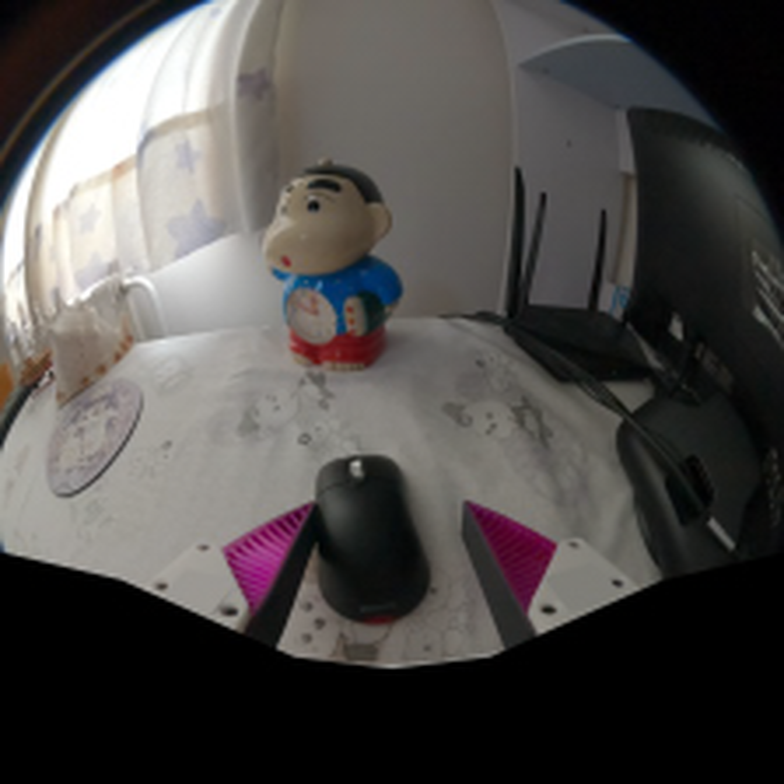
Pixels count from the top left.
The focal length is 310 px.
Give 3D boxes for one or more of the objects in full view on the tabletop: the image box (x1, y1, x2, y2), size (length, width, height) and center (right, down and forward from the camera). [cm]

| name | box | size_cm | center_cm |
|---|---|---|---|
| black computer mouse | [315, 455, 430, 623] | [10.9, 6.5, 3.3] | [-1.6, 9.1, 17.6] |

